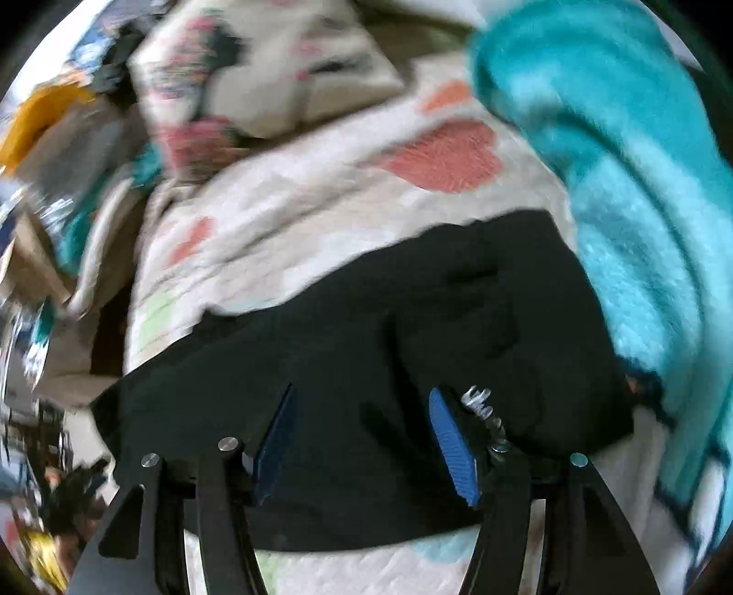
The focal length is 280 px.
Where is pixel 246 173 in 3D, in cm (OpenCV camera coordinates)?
(-15.5, -18.9, 31.9)

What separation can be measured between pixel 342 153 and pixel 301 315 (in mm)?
183

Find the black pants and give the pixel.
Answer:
[366, 338]

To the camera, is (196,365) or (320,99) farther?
(320,99)

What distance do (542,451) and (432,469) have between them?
0.06m

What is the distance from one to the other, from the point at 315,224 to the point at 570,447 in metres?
0.24

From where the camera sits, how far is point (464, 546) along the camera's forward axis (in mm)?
117

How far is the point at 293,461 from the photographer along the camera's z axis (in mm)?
156

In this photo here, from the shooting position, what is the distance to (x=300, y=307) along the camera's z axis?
18.1 cm

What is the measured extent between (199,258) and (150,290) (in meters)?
0.14

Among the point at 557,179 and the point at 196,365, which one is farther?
the point at 196,365

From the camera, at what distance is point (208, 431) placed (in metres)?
0.18

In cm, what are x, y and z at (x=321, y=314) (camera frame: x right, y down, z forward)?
(-2.5, 0.0, 17.2)

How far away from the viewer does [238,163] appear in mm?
326

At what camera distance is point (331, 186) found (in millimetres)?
229

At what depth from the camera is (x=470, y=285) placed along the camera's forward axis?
13.8 cm

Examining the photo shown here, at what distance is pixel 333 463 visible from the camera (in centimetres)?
14.6
